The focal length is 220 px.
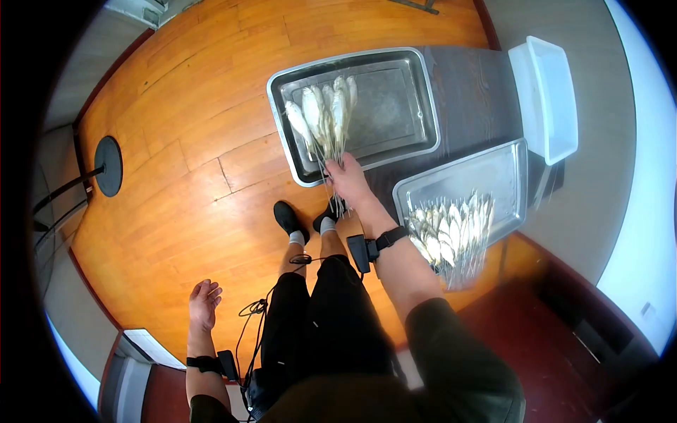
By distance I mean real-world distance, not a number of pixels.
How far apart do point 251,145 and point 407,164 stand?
737 mm

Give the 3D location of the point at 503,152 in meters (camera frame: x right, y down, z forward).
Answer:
(0.511, -0.221, 0.644)

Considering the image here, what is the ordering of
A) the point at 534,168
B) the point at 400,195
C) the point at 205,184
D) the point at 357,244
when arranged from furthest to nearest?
the point at 205,184
the point at 534,168
the point at 400,195
the point at 357,244

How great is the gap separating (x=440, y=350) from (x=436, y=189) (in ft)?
1.658

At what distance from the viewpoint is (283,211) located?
3.363 ft

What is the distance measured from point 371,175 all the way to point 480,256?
0.533 m

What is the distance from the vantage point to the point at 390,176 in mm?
597

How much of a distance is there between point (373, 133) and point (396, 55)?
0.224 metres

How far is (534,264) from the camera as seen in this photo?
1602 millimetres

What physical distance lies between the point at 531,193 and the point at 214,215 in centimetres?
158.2

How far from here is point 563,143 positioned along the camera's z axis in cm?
55.5

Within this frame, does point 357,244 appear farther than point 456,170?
No

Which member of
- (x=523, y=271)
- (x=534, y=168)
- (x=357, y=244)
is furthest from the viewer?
(x=523, y=271)

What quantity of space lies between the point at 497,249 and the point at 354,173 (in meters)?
1.807

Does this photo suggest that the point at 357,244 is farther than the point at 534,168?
No

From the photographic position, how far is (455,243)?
0.671 m

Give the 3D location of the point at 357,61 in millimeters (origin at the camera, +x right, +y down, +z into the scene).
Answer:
(-13, -381, 447)

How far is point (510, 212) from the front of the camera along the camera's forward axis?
77.7 cm

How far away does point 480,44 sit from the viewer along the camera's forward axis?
870 millimetres

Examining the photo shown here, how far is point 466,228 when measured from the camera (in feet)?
2.231

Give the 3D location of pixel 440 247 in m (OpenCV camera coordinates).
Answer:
(0.245, 0.110, 0.644)

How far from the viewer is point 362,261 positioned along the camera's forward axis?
374mm

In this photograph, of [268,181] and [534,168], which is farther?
[268,181]
